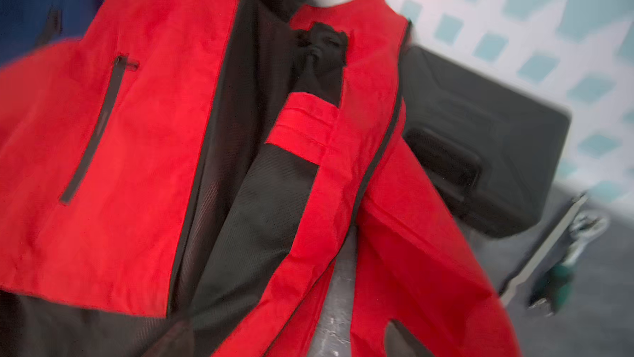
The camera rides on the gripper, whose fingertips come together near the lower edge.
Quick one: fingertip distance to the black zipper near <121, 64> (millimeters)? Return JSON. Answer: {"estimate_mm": 360}
